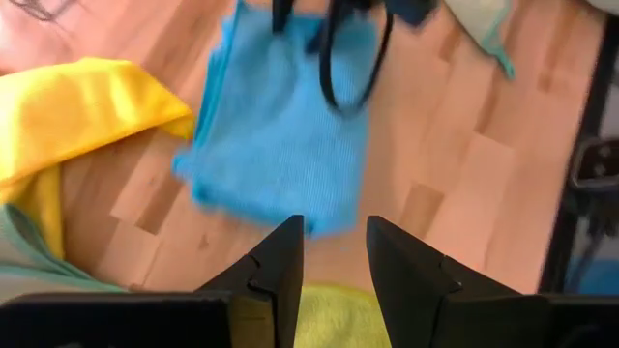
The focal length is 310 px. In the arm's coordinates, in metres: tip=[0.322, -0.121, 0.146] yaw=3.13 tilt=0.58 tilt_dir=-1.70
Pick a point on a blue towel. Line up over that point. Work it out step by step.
Blue towel: at (269, 167)
Spot straight below the gripper: (310, 241)
Gap right in the image ≈ -0.036 m
Gap up in the image ≈ 0.060 m
Image right, in the arm's axes = (cos(yaw), sin(yaw)) = (cos(3.13), sin(3.13)) = (-1.000, 0.012)
Image up, in the arm's axes = (-sin(yaw), cos(yaw)) = (-0.012, -1.000)
Move = gap right × image right + gap up × image up = -0.036 × (-1.000, 0.012) + 0.060 × (-0.012, -1.000) = (0.035, -0.060) m
Goal = tip + move = (0.322, -0.121) + (0.035, -0.060) = (0.357, -0.181) m
Length of the move = √(0.035² + (-0.060)²) = 0.069 m
Lined up already (within 0.02 m)? 0.069 ≥ 0.02, so no
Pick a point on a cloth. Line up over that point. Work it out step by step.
Cloth: at (78, 104)
Spot straight below the gripper: (310, 241)
Gap right in the image ≈ -0.183 m
Gap up in the image ≈ 0.102 m
Image right, in the arm's axes = (cos(yaw), sin(yaw)) = (cos(3.13), sin(3.13)) = (-1.000, 0.012)
Image up, in the arm's axes = (-sin(yaw), cos(yaw)) = (-0.012, -1.000)
Move = gap right × image right + gap up × image up = -0.183 × (-1.000, 0.012) + 0.102 × (-0.012, -1.000) = (0.182, -0.104) m
Goal = tip + move = (0.322, -0.121) + (0.182, -0.104) = (0.504, -0.225) m
Length of the move = √(0.182² + (-0.104)²) = 0.210 m
Lined up already (within 0.02 m)? 0.210 ≥ 0.02, so no
